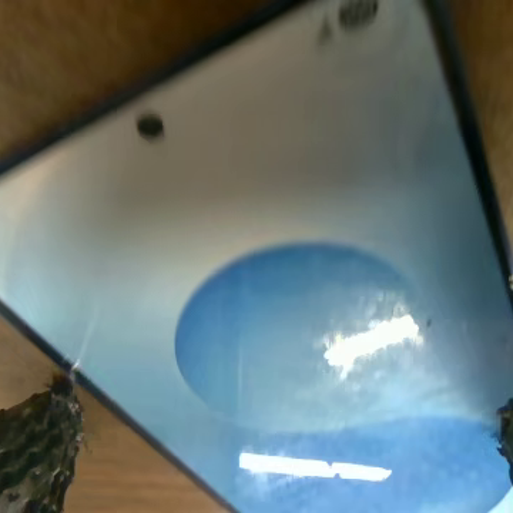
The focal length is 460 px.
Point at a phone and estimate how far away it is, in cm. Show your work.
Position in the image: (237, 247)
Edge pixels: (42, 349), (502, 228)
Size in the image = √((502 − 42)² + (349 − 228)²) = 476 px
Physical size ≈ 8.8 cm
Depth = focal length × physical size / size in the image = 460 × 8.8 / 476 = 8.5 cm
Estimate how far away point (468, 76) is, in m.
0.07
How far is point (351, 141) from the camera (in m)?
0.07
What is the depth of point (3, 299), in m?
0.08
